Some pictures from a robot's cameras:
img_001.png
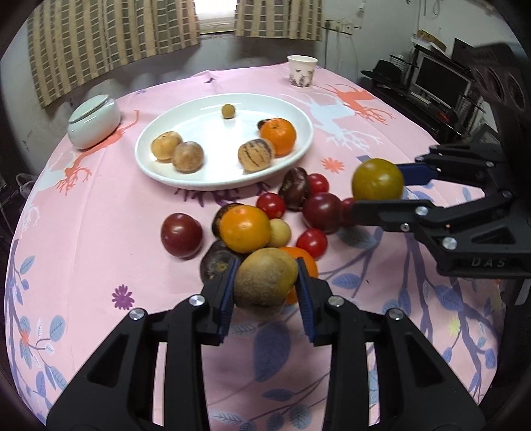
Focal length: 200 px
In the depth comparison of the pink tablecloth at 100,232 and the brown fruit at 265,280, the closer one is the brown fruit.
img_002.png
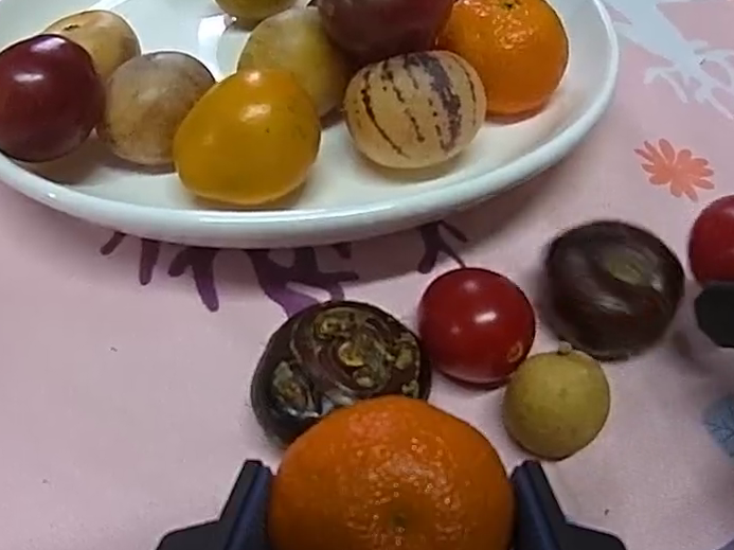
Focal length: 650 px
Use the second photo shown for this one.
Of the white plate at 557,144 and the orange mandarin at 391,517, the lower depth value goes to the orange mandarin.
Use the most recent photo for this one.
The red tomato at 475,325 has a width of 3 centimetres.
